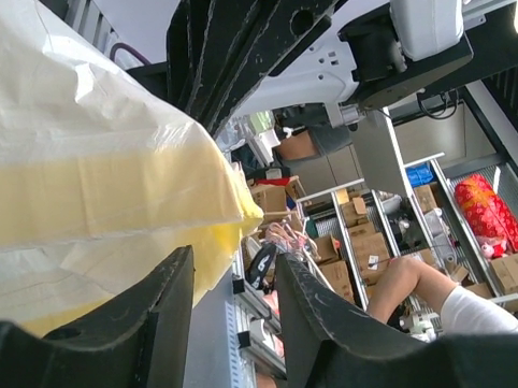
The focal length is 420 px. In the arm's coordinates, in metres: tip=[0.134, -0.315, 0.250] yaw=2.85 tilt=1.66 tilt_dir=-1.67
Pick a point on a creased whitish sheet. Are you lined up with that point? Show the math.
Creased whitish sheet: pixel (51, 181)
Going straight down, the gripper lands at: (54, 320)
Gap right in the picture ≈ -0.054 m
Gap up in the picture ≈ 0.002 m
Picture right, in the arm's axes = (cos(yaw), sin(yaw)) = (cos(2.85), sin(2.85)) = (-0.958, 0.287)
Picture up, in the arm's axes = (-sin(yaw), cos(yaw)) = (-0.287, -0.958)
Move = gap right * picture right + gap up * picture up = -0.054 * (-0.958, 0.287) + 0.002 * (-0.287, -0.958) = (0.051, -0.017) m
Goal = tip + move = (0.134, -0.315) + (0.051, -0.017) = (0.185, -0.332) m
Length of the move = sqrt(0.051^2 + (-0.017)^2) = 0.054 m
Lined up (within 0.02 m)? 0.054 >= 0.02, so no
